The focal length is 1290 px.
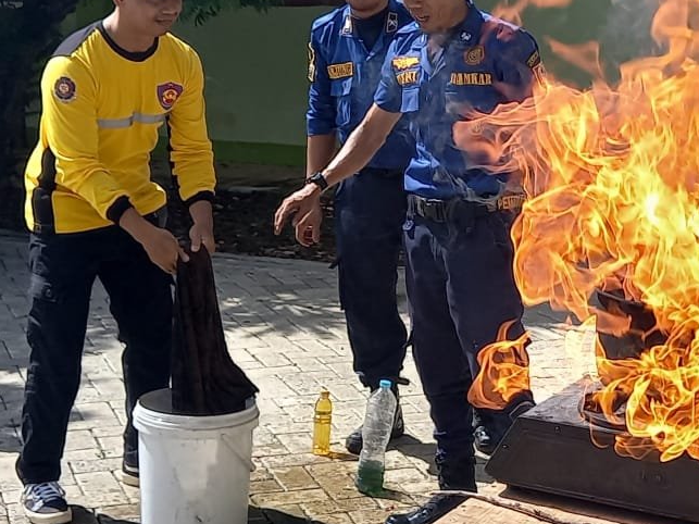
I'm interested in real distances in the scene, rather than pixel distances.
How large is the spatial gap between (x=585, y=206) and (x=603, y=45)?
7839 mm

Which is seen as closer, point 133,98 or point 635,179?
point 635,179

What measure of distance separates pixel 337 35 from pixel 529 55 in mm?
1313

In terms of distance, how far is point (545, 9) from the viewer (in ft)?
35.9

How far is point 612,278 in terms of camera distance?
3038 millimetres

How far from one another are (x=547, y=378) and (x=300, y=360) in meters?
1.28

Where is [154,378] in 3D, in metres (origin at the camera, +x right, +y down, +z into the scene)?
(-0.74, 0.44, 4.90)

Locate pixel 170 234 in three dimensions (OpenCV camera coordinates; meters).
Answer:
(-0.61, -0.10, 4.39)

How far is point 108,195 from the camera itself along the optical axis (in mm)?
4302

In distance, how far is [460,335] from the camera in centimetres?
448

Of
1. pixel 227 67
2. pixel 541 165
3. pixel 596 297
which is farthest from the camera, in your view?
pixel 227 67

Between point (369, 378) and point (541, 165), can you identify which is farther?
point (369, 378)

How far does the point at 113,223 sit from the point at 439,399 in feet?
4.34

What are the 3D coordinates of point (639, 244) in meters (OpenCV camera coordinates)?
(0.69, -0.04, 3.07)

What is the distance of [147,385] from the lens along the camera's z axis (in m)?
4.90

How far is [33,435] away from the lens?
15.4 feet

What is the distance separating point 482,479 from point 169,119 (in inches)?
72.3

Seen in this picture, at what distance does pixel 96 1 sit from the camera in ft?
41.1

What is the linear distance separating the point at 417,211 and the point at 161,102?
101 cm

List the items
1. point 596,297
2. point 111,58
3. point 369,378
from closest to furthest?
1. point 596,297
2. point 111,58
3. point 369,378

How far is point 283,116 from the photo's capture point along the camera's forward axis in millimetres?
12144

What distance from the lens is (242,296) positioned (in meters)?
8.13

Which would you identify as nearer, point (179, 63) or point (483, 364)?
point (483, 364)
